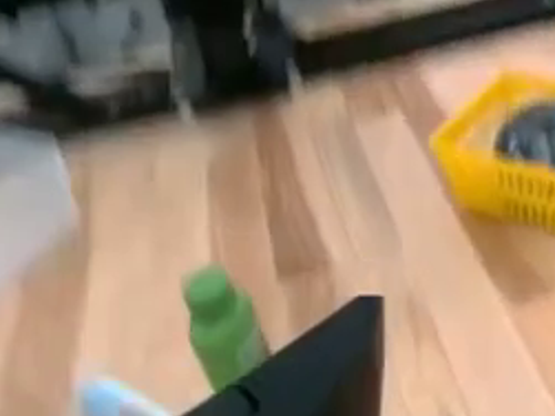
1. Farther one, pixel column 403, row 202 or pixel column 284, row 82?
Pixel column 284, row 82
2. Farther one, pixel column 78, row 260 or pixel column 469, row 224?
Pixel column 78, row 260
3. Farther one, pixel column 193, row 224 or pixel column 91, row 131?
Pixel column 91, row 131
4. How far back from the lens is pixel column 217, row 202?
About 58.8 cm
